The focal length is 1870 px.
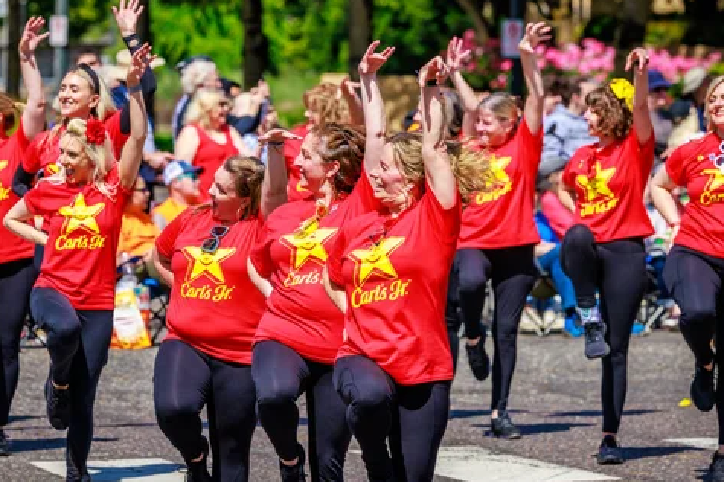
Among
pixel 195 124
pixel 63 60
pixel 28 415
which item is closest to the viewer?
pixel 28 415

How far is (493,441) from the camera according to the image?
36.7 feet

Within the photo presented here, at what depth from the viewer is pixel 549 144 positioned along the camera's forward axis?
16744mm

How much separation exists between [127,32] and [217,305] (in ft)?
6.11

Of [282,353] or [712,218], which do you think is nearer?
[282,353]

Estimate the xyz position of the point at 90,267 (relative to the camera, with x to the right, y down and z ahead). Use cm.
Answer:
(-133, 13, 914)

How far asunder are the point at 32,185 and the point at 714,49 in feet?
91.6

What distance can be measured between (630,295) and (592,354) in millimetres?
405

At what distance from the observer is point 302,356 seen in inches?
303

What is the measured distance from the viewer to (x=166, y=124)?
2438 inches

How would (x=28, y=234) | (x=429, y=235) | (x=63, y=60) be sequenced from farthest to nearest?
(x=63, y=60) > (x=28, y=234) > (x=429, y=235)

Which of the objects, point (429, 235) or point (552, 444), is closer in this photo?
point (429, 235)

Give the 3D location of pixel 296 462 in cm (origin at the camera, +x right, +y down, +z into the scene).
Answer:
(-28, 94, 790)

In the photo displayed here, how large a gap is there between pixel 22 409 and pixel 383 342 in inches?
223

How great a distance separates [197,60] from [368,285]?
27.0ft

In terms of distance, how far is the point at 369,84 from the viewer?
7807 millimetres

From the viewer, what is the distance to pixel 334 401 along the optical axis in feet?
24.9

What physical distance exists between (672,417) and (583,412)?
0.61m

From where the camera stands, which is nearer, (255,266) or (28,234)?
(255,266)

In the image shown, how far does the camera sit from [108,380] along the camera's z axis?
1360 centimetres

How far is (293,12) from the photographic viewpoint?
185 ft

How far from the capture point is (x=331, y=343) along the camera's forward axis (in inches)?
304

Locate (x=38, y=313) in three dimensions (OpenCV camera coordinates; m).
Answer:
(-1.56, 0.35, 9.04)
